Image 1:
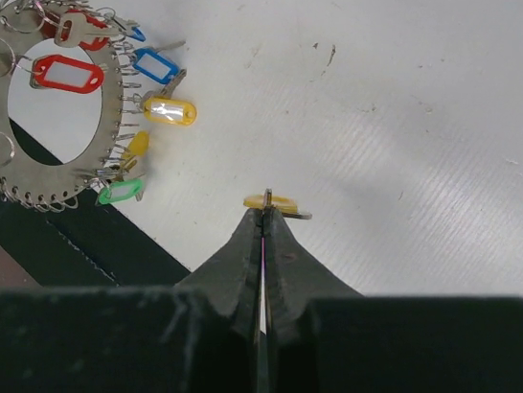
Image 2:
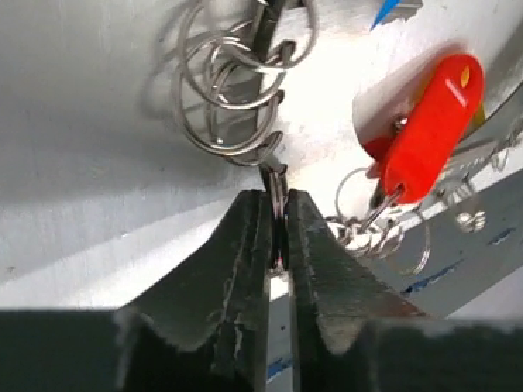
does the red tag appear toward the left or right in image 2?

right

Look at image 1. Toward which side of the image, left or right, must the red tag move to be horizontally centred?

right

